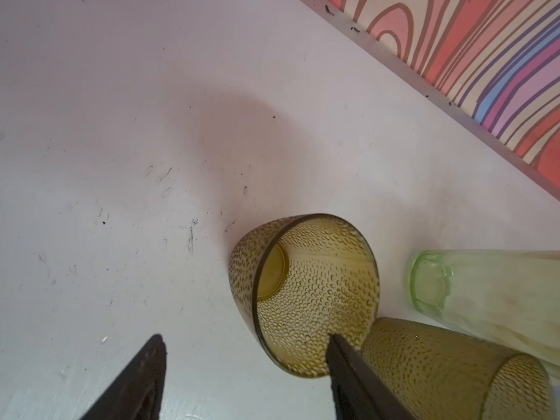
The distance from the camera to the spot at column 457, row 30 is 269 millimetres.
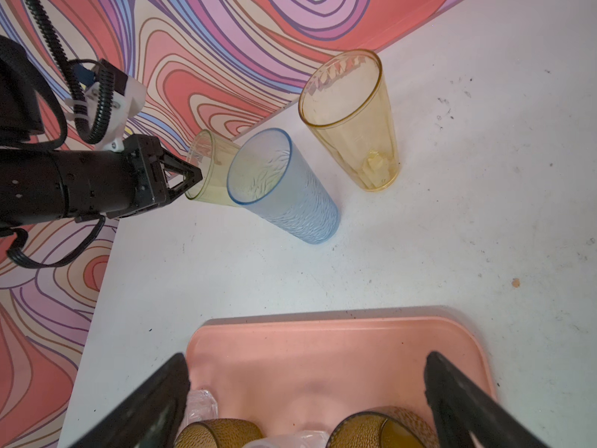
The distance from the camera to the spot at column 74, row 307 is 626 millimetres.
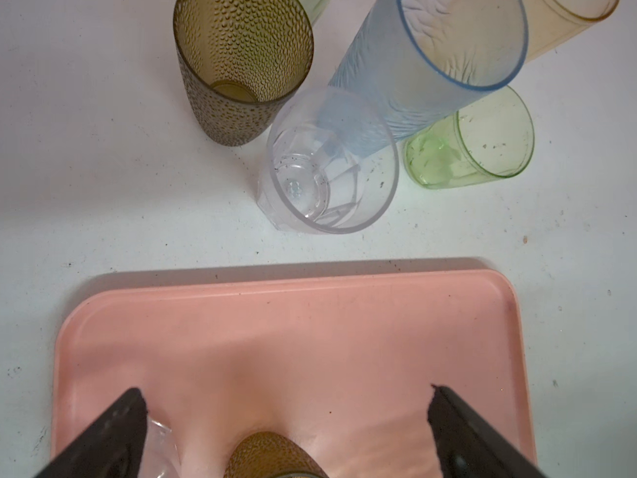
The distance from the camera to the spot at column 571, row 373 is 369 millimetres.
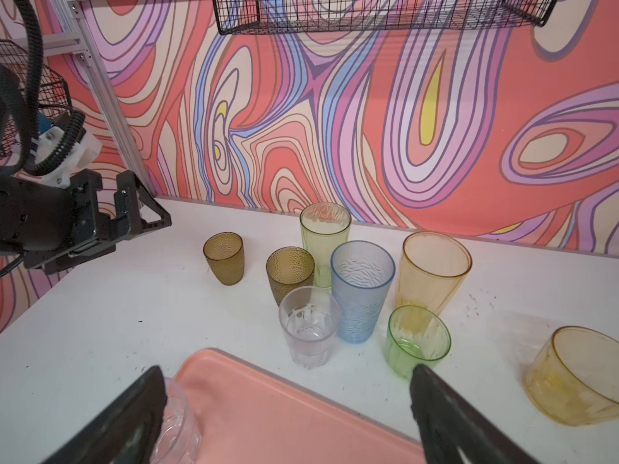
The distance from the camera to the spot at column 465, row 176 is 566 millimetres.
